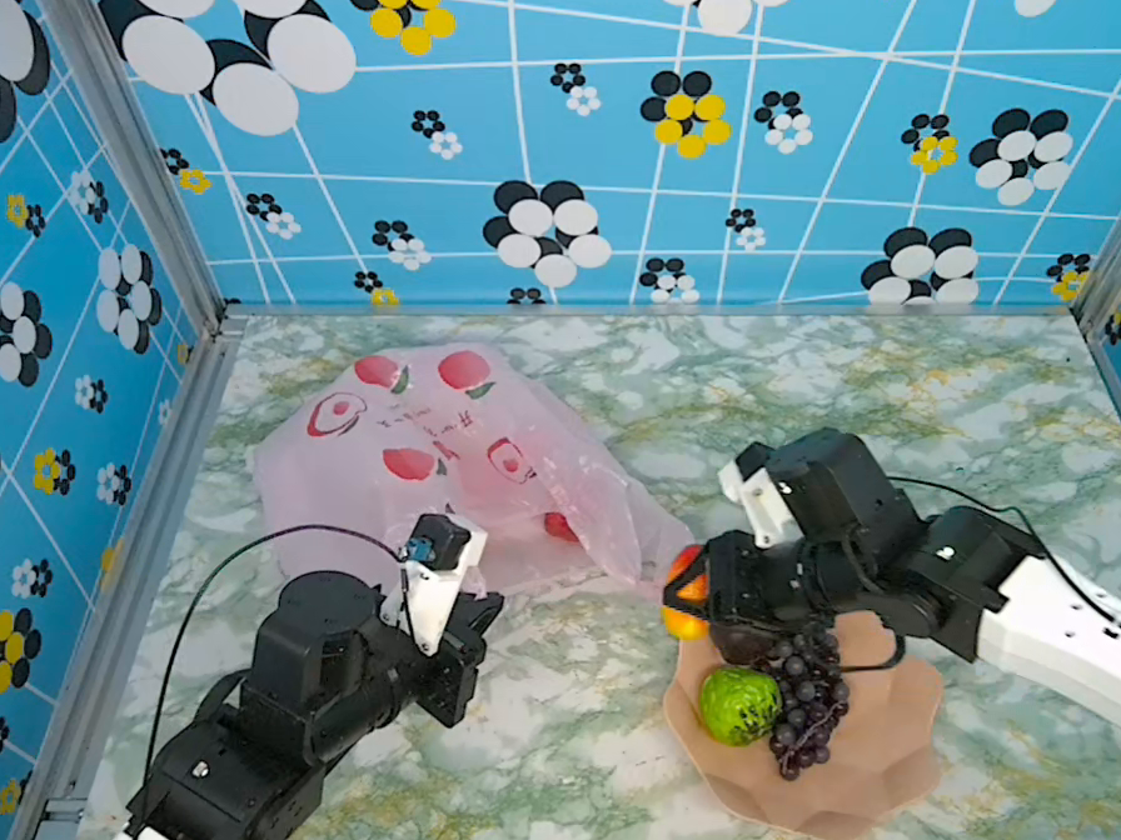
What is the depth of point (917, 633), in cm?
55.6
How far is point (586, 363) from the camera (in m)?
1.18
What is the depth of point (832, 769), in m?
0.84
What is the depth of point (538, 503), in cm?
93.6
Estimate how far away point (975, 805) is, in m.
0.83
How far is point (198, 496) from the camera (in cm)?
105.1
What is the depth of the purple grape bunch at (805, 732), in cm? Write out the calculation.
Opposite edges: (787, 780), (823, 683)
True size: about 9.3 cm
Size in pixels = sqrt((823 - 787)^2 + (780 - 683)^2) = 103 px
Focal length: about 920 px
Depth = focal length * true size / size in pixels = 920 * 9.3 / 103 = 83.1 cm
